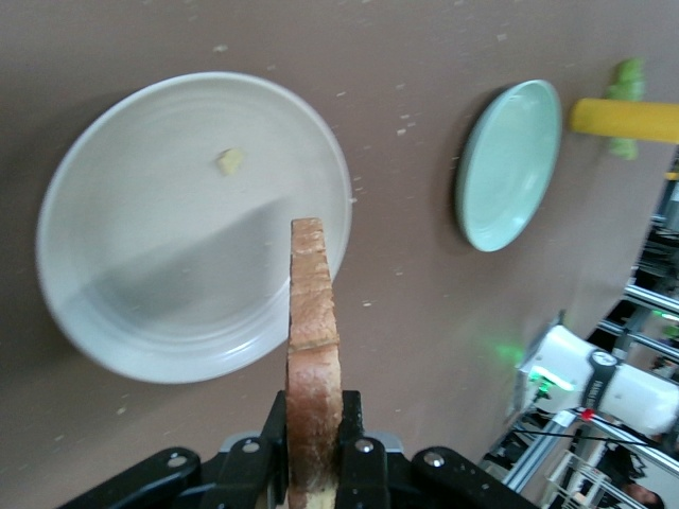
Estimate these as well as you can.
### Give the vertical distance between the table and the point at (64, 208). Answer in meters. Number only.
0.017

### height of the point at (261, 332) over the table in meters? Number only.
0.016

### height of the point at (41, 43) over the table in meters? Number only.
0.000

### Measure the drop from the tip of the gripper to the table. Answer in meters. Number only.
0.156

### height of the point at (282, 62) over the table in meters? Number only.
0.000

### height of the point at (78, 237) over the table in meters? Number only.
0.015

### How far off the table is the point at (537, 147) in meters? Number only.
0.015

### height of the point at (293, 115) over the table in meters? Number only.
0.018

